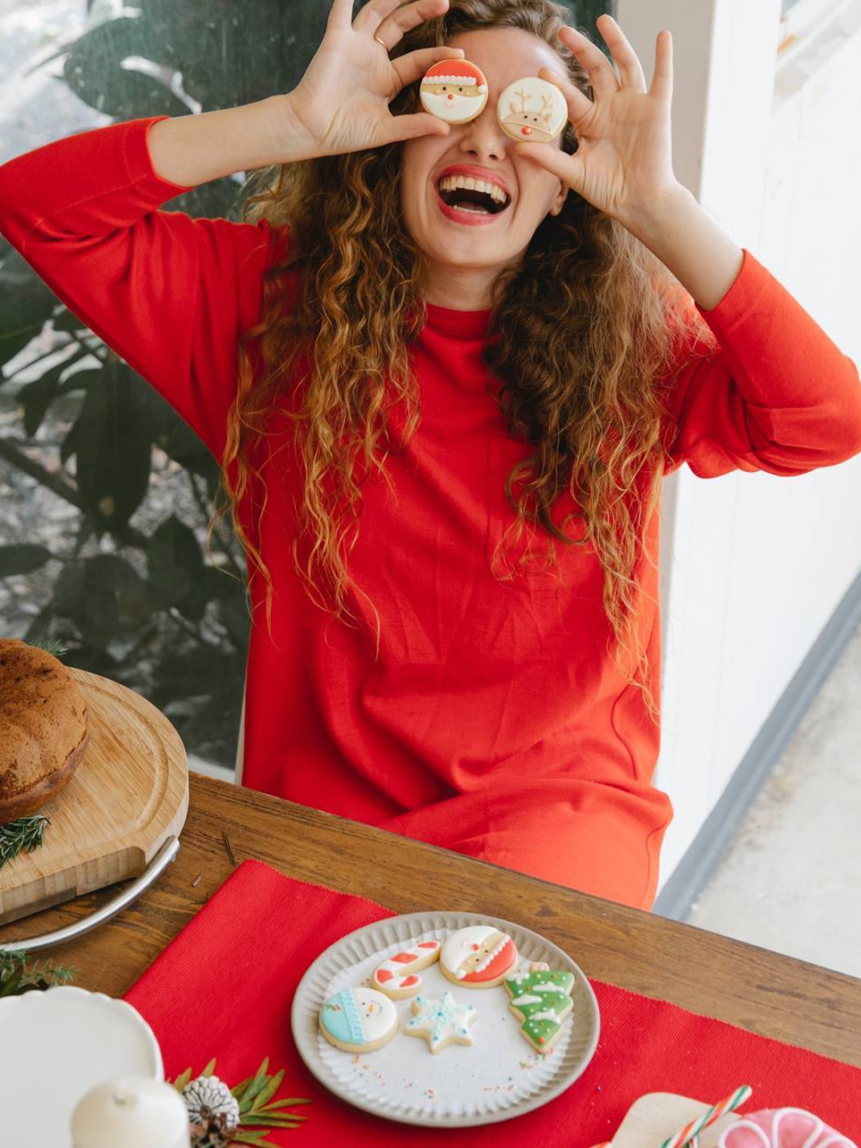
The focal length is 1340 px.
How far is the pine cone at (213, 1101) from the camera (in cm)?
87.3
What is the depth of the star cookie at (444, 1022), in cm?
97.4
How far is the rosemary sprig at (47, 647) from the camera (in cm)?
134.5
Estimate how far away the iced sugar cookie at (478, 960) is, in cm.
102.1
